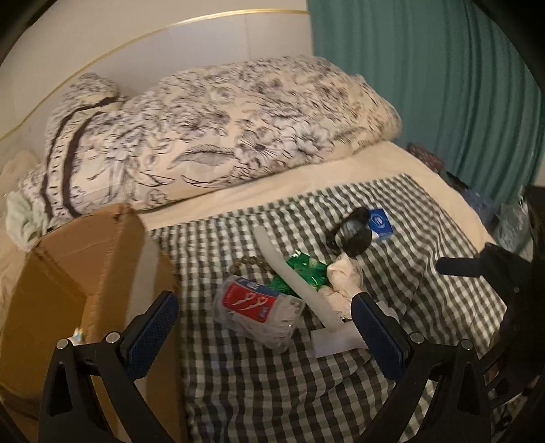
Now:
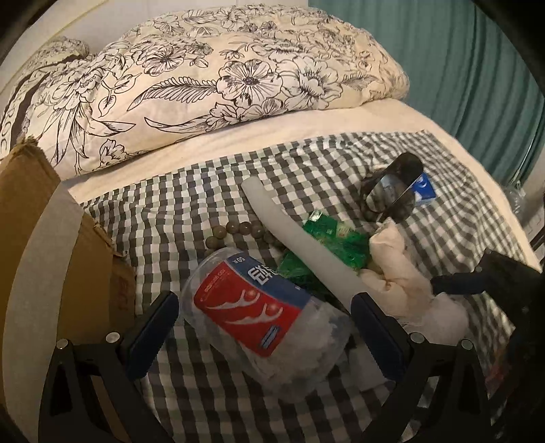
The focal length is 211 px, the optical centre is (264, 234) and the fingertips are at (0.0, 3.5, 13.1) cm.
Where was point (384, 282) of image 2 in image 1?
[331, 292]
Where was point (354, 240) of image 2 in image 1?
[321, 268]
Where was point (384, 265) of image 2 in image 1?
[332, 283]
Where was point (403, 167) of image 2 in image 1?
[363, 215]
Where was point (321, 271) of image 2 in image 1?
[294, 287]
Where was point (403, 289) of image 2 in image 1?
[343, 297]
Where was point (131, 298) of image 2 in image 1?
[179, 299]
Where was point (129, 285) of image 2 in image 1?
[178, 291]
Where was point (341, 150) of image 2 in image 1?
[322, 203]
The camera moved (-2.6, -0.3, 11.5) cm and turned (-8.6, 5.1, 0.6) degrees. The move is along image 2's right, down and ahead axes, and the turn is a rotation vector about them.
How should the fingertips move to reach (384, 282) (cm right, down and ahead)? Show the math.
Match in image 1: (331, 292)
Lens distortion: too large to triangulate
Estimated depth ≈ 12.2 cm
Right of the camera ≈ 8.1 cm
Down from the camera ≈ 3.3 cm
Offset = (right, down, depth) − fingertips = (8.1, 3.3, 12.2) − (0.0, 3.5, 13.1) = (8.1, -0.2, -0.9) cm
Would the fingertips close on that exact spot? no
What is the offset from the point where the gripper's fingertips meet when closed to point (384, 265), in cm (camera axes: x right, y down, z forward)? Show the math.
Match in image 1: (332, 283)
Lens distortion: too large to triangulate
Estimated depth ≈ 12.8 cm
Right of the camera ≈ 8.4 cm
Down from the camera ≈ 2.2 cm
Offset = (right, down, depth) − fingertips = (8.4, 2.2, 12.8) − (0.0, 3.5, 13.1) = (8.4, -1.3, -0.3) cm
Would the fingertips close on that exact spot? no
